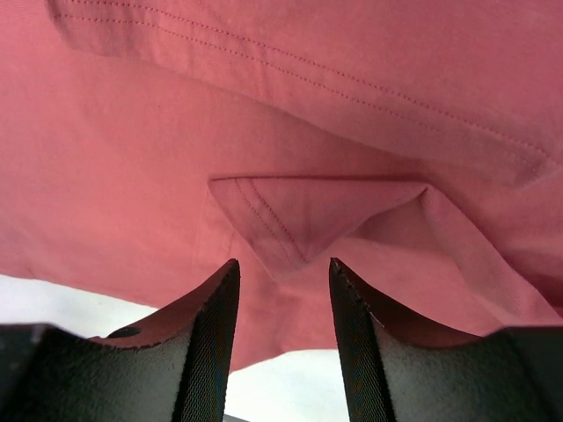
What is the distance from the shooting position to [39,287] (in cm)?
32.5

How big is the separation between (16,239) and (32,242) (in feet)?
0.068

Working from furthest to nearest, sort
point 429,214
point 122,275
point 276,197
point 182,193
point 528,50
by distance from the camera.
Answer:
1. point 122,275
2. point 182,193
3. point 276,197
4. point 429,214
5. point 528,50

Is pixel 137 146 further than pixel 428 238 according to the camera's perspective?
Yes

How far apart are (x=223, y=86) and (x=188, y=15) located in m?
0.028

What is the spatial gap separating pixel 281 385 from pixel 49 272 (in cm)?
21.9

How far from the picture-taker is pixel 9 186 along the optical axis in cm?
24.1

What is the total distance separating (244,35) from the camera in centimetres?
12.6

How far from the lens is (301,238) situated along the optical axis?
0.171 metres

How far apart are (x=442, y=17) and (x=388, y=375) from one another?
0.327ft

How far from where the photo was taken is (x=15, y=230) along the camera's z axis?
273 millimetres

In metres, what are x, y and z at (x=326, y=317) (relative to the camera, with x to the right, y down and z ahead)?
(0.023, 0.061, 0.207)

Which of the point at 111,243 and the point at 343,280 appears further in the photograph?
the point at 111,243

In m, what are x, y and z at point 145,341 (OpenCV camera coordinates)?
(-0.028, 0.024, 0.066)

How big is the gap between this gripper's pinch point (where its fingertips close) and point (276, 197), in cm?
3.0

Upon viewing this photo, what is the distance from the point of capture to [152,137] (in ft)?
0.561

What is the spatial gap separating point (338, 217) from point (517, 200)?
0.228 ft

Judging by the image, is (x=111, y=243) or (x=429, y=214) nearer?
(x=429, y=214)

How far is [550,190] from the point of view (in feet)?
0.398

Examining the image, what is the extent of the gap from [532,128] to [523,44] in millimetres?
24

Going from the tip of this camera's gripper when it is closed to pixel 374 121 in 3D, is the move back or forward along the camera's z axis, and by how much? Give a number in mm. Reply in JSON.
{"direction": "back", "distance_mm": 29}

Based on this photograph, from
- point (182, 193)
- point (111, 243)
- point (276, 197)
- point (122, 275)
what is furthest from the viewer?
point (122, 275)

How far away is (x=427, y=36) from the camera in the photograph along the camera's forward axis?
104 mm

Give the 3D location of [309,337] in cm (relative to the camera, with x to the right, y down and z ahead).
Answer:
(1.3, 7.8, 22.4)

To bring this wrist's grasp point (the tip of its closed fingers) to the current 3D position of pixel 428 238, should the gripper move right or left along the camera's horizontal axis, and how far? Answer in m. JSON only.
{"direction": "right", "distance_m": 0.062}

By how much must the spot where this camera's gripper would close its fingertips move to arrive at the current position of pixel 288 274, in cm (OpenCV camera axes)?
(0.2, 1.3, 3.5)

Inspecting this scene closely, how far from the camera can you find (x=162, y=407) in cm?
6.1
